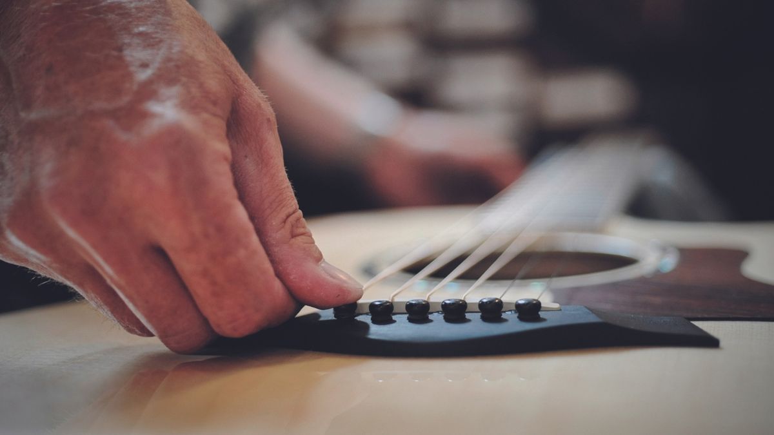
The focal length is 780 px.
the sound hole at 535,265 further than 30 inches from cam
No
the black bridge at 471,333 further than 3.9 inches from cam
Yes
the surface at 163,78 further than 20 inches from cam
No
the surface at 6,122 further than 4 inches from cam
Yes
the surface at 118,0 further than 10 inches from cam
No
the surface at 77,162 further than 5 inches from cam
Yes
